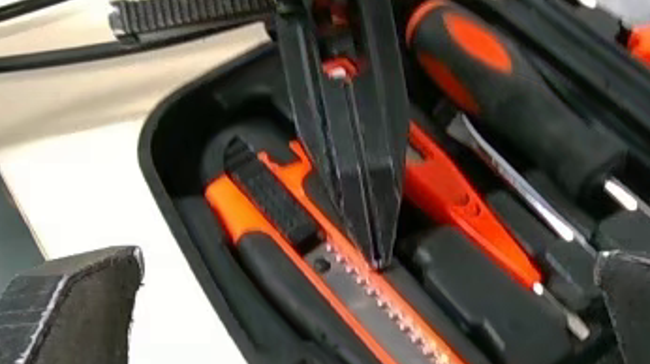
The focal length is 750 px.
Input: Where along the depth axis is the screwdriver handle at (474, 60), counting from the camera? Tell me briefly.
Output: I'd estimate 0.244 meters.
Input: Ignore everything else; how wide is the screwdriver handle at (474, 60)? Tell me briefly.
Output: About 0.024 meters across.
